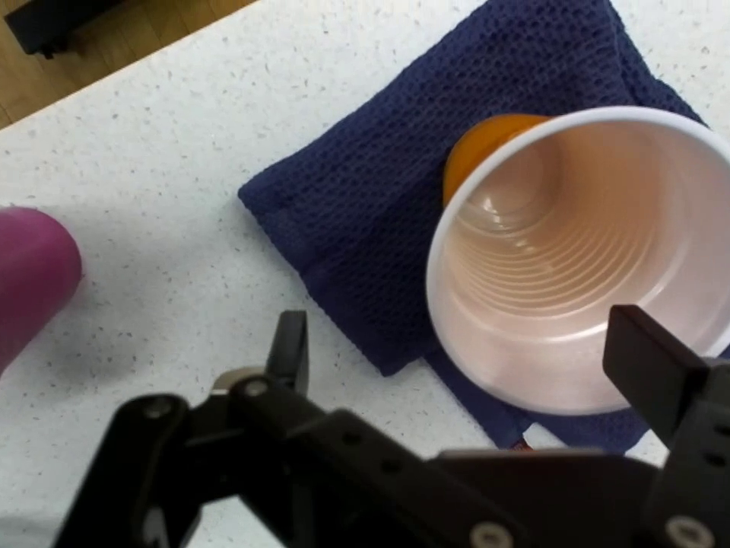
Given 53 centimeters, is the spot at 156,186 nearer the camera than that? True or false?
true
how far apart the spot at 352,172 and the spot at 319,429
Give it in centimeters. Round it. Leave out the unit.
19
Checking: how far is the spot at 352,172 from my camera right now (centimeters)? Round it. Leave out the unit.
27
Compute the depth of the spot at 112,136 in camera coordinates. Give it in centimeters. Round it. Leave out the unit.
28
